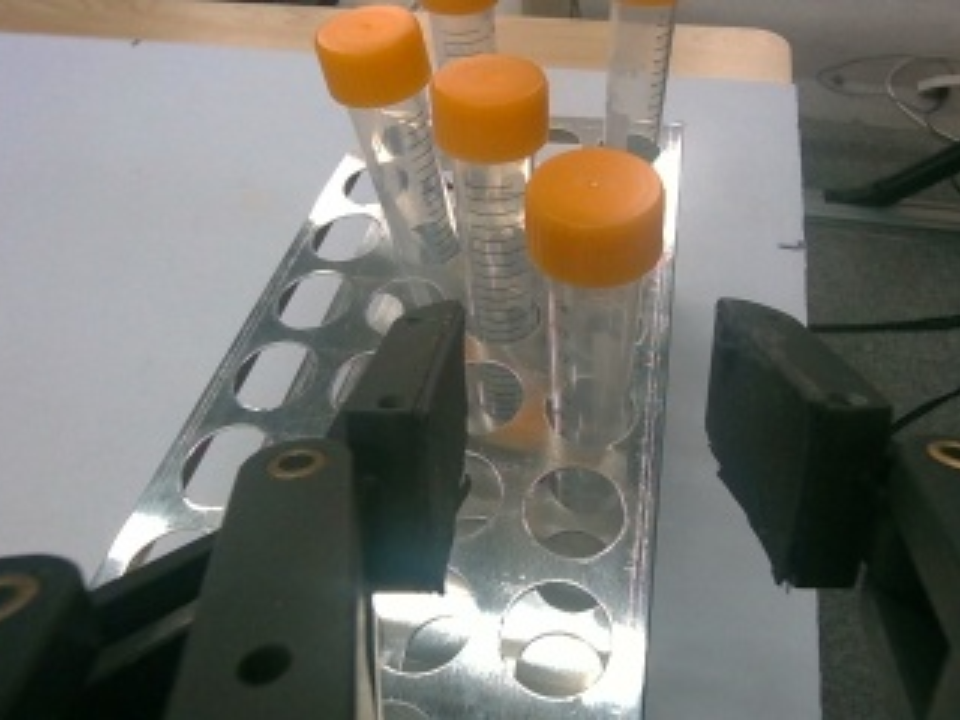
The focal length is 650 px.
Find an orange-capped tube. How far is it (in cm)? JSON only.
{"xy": [493, 85], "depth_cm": 11.3}
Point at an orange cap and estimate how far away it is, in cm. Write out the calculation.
Pixel: (373, 52)
Edge pixels: (324, 68), (420, 44)
Size in the image = sqrt((420 - 324)**2 + (68 - 44)**2) = 99 px
Real size ~ 1.9 cm
Depth = focal length * real size / size in the image = 650 * 1.9 / 99 = 12.5 cm
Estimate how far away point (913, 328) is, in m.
1.133
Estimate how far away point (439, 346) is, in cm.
9.0
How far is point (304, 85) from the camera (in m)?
0.368
